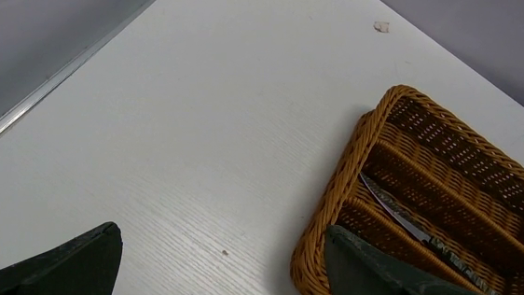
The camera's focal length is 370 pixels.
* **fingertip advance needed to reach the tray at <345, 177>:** 167 millimeters
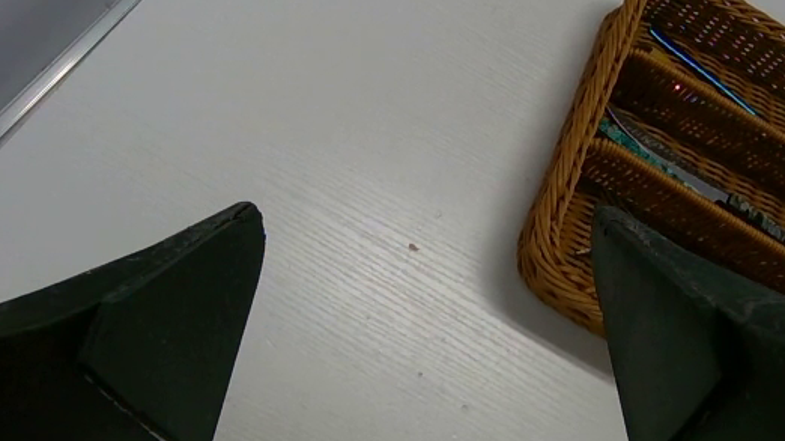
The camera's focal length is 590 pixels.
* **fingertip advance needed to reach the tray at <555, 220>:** 115 millimeters
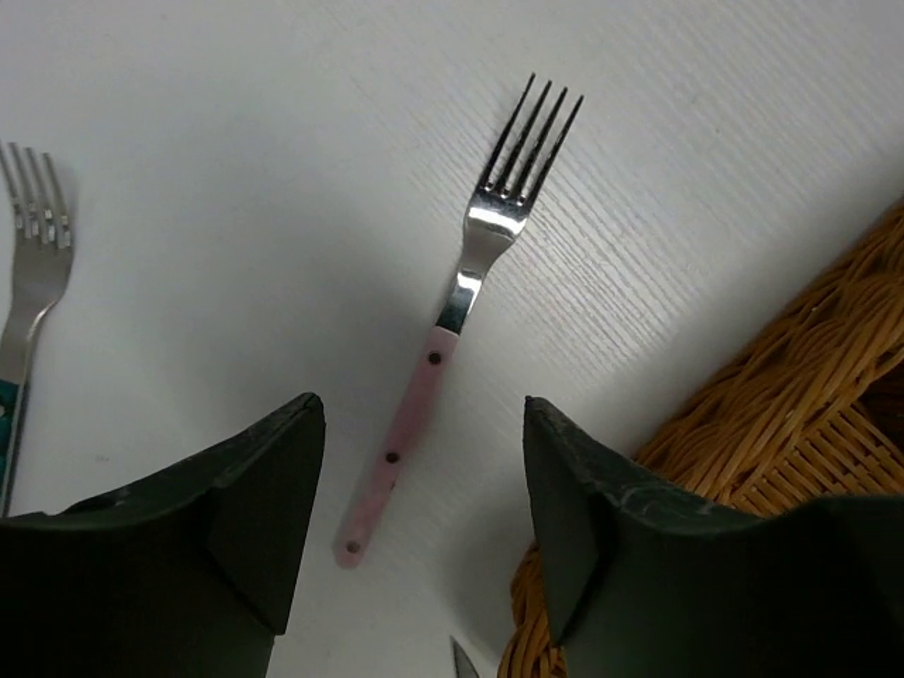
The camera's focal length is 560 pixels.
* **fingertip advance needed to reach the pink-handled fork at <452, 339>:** 68 millimeters
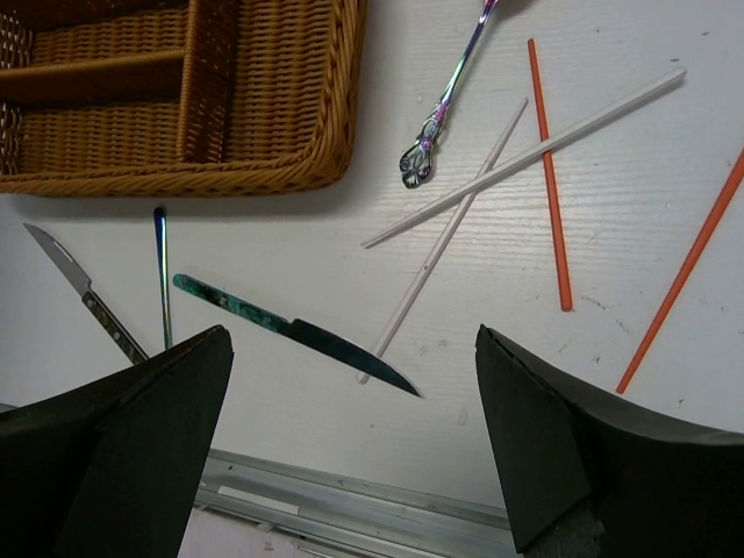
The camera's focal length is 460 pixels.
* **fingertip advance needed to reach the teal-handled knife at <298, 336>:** 112 millimeters
